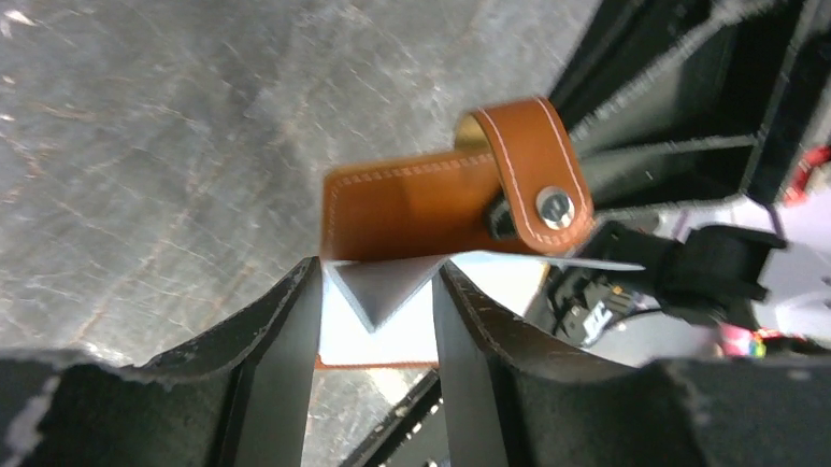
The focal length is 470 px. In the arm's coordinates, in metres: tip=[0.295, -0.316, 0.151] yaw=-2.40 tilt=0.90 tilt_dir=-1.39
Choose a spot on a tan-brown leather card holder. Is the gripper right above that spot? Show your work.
Tan-brown leather card holder: at (404, 203)
Where the gripper would land: (376, 268)
Gap right in the picture ≈ 0.003 m
Gap up in the picture ≈ 0.022 m
Picture right, in the arm's axes = (cos(yaw), sin(yaw)) = (cos(-2.40), sin(-2.40)) = (-0.737, -0.675)
Picture up, in the arm's axes = (-sin(yaw), cos(yaw)) = (0.675, -0.737)
Move = gap right * picture right + gap up * picture up = 0.003 * (-0.737, -0.675) + 0.022 * (0.675, -0.737) = (0.013, -0.018) m
Target = tip + move = (0.295, -0.316) + (0.013, -0.018) = (0.308, -0.334) m
Distance to move = sqrt(0.013^2 + (-0.018)^2) = 0.022 m
Lined up (within 0.02 m)? 0.022 >= 0.02, so no
